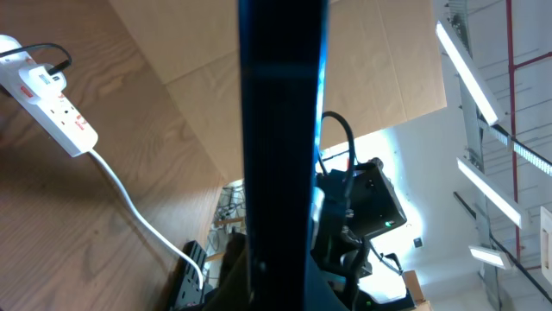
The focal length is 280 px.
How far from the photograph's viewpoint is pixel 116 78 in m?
0.678

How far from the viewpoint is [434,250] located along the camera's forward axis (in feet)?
14.936

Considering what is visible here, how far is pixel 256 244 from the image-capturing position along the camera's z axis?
0.191ft

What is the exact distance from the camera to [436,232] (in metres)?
4.396

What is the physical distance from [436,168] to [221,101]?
3.876 m

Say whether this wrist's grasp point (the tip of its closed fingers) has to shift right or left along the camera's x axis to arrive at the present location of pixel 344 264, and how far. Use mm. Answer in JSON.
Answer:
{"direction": "right", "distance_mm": 70}

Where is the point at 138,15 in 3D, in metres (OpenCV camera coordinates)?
(-0.392, -0.394, 0.779)

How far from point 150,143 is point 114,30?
1.063ft

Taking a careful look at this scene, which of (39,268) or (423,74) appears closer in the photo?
(39,268)

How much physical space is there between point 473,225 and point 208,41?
16.258ft

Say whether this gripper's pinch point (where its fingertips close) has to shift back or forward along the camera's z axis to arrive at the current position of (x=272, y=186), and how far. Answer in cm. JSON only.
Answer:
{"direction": "back", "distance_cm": 4.1}

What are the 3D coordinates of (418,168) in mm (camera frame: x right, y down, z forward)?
(1974, 172, 3922)

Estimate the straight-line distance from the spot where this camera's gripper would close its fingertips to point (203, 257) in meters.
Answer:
0.679

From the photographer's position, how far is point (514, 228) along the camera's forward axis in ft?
13.181

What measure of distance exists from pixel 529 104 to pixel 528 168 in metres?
0.939

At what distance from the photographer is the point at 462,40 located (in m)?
2.959

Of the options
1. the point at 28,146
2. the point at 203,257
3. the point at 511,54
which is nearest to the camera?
the point at 28,146

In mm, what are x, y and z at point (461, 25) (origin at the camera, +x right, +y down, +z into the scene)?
(1937, -1372, 2925)

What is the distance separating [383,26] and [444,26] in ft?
9.253

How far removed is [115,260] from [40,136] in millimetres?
243

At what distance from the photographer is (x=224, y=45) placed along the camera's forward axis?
81.0 cm

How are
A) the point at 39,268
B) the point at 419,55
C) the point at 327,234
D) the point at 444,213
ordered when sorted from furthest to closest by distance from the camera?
the point at 444,213 → the point at 419,55 → the point at 39,268 → the point at 327,234

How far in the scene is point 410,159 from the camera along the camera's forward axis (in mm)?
3868

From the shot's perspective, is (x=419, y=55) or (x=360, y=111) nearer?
(x=419, y=55)

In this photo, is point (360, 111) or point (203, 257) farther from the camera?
point (360, 111)

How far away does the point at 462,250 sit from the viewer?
4519 millimetres

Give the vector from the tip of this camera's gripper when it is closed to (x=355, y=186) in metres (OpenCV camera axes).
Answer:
(0.073, -0.005, 0.167)
